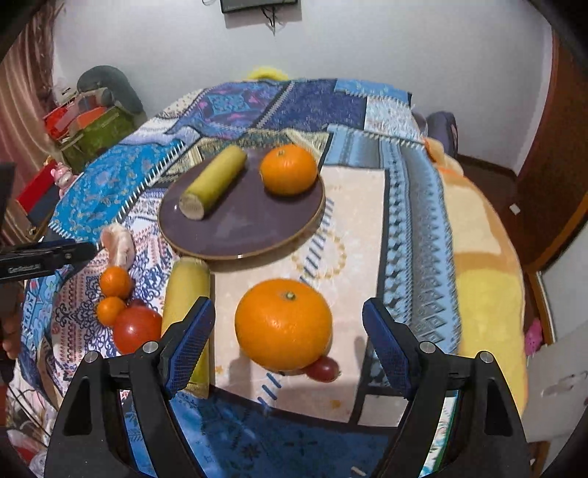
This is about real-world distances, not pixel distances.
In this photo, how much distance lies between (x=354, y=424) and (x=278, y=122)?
477mm

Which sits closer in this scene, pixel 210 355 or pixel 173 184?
pixel 210 355

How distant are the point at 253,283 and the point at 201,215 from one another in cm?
10.1

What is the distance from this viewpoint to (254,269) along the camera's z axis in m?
0.205

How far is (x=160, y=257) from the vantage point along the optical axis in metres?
0.217

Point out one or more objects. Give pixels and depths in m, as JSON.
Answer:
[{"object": "large orange", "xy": [283, 324], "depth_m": 0.127}, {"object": "tomato", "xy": [136, 328], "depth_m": 0.134}, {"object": "patchwork cloth", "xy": [368, 206], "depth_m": 0.245}, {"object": "red grape", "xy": [324, 369], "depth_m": 0.140}, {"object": "dark round plate", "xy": [239, 235], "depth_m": 0.226}, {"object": "pink pomelo segment", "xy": [117, 242], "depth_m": 0.215}]

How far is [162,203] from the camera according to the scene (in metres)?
0.244

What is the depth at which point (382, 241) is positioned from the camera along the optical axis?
0.711 feet

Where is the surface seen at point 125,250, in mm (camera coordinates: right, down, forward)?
(-185, 8, 213)

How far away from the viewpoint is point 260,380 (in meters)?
0.144

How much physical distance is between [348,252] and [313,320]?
0.333 feet

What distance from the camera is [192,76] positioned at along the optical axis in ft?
3.345

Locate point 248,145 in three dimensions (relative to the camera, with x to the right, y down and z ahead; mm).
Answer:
(-65, -168, 362)

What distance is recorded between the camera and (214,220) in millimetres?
241

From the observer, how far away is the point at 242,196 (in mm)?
261

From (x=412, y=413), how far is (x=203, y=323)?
91mm

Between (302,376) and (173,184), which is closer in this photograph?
(302,376)

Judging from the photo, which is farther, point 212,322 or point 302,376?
point 302,376
